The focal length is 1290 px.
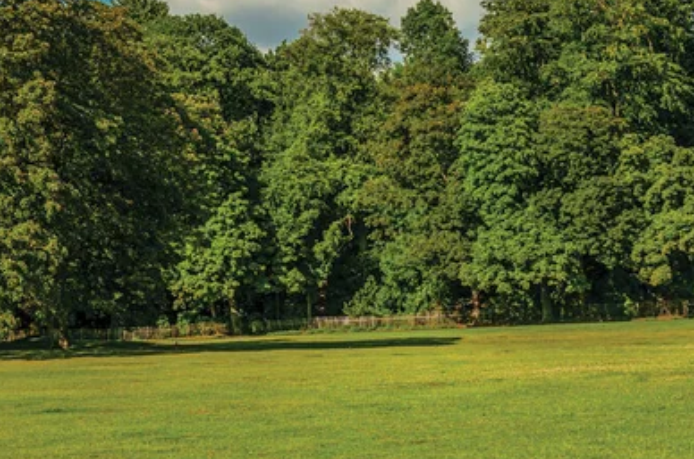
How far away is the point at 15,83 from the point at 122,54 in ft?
29.1

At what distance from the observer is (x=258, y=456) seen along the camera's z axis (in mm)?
19953

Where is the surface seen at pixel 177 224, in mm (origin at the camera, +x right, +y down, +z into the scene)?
(-8218, -259, 62791)

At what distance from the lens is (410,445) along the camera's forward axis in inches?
814

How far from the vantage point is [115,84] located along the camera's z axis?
63030mm

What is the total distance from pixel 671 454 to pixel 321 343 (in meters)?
55.0

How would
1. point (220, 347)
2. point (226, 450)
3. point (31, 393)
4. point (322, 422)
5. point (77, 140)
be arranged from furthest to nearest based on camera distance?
point (220, 347) → point (77, 140) → point (31, 393) → point (322, 422) → point (226, 450)

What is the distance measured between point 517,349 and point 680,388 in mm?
26444

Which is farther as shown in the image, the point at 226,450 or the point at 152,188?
the point at 152,188

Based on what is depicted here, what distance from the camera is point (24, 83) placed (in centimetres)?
5640

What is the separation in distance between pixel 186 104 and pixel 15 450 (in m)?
55.6

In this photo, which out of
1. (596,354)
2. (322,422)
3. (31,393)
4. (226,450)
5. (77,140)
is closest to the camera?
(226,450)

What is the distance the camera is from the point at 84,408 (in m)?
30.7

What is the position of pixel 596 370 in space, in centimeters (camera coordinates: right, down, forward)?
(737, 417, 3800)

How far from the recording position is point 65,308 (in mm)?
57851

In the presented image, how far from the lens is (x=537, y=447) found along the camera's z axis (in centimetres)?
1973

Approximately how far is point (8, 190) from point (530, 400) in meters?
32.5

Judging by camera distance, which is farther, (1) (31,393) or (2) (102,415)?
(1) (31,393)

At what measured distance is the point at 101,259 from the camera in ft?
197

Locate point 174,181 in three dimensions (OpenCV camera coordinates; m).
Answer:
(-8.45, -2.36, 63.27)

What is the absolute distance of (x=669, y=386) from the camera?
101 ft

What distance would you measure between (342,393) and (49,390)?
10.4 metres

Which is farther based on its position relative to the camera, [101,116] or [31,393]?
[101,116]
